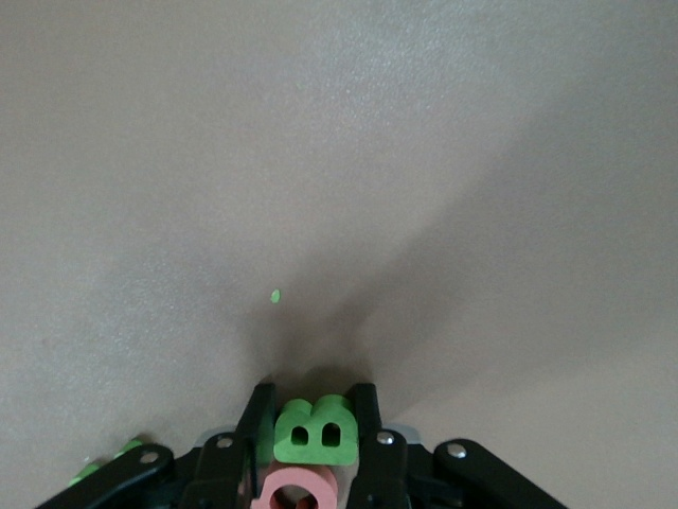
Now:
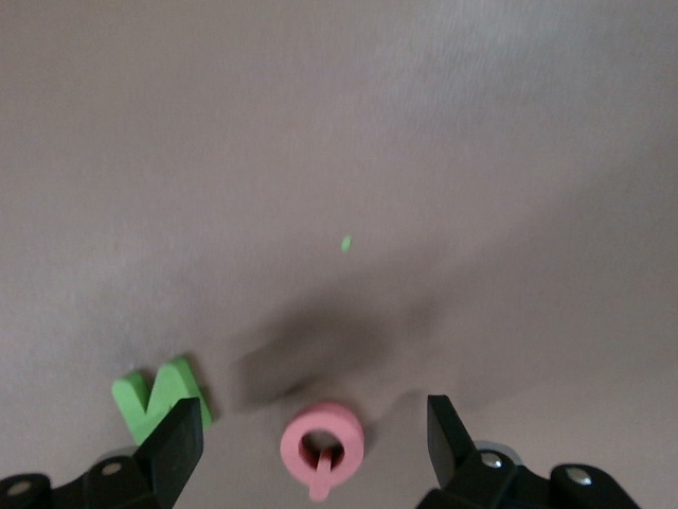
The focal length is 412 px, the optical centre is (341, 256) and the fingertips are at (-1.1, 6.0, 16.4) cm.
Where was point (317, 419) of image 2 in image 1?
[283, 476]
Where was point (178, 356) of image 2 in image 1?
[132, 439]
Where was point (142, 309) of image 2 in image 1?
[86, 399]
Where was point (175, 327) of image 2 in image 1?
[123, 409]
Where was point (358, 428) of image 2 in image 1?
[327, 476]
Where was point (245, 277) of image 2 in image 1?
[181, 349]
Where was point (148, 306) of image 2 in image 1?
[92, 396]
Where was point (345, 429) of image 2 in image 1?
[313, 480]
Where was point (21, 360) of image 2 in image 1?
out of view
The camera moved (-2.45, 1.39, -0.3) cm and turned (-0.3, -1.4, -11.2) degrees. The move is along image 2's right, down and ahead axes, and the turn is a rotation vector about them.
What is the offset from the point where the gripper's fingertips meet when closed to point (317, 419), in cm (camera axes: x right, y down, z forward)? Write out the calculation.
Match in image 1: (283, 476)
Lens distortion: small
With the camera's turn undone = (283, 476) rotated by (0.3, 1.4, 11.2) degrees = (252, 458)
Shift in x = 252 - 317 = -65 px
Pixels from centre = 252 - 341 = -89 px
Depth = (focal length * move right - pixels from centre * move ahead) / shift = (412 * (-2.45) - (-89) * (-0.3)) / (-65) = (-1009.4 - 26.7) / (-65) = -1036.1 / (-65) = 15.9 cm
Right of the camera = (x - centre x) * depth / focal length = (317 - 341) * 15.9 / 412 = -0.9 cm
Down from the camera = (y - centre y) * depth / focal length = (419 - 256) * 15.9 / 412 = 6.3 cm
From the fingertips = (right, down, depth) - fingertips = (-0.9, 6.3, 15.9) - (-1.1, 6.0, 16.4) = (0.2, 0.3, -0.5) cm
Between the fingers? yes
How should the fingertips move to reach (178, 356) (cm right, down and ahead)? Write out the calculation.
Match in image 1: (132, 439)
Lens distortion: small
With the camera's turn undone = (132, 439) rotated by (0.3, 1.4, 11.2) degrees = (114, 392)
Shift in x = 114 - 178 = -64 px
Pixels from centre = 114 - 341 = -227 px
Depth = (focal length * move right - pixels from centre * move ahead) / shift = (412 * (-2.45) - (-227) * (-0.3)) / (-64) = (-1009.4 - 68.1) / (-64) = -1077.5 / (-64) = 16.8 cm
Right of the camera = (x - centre x) * depth / focal length = (178 - 341) * 16.8 / 412 = -6.6 cm
Down from the camera = (y - centre y) * depth / focal length = (356 - 256) * 16.8 / 412 = 4.1 cm
From the fingertips = (right, down, depth) - fingertips = (-6.6, 4.1, 16.8) - (-1.1, 6.0, 16.4) = (-5.5, -1.9, 0.4) cm
Between the fingers? no
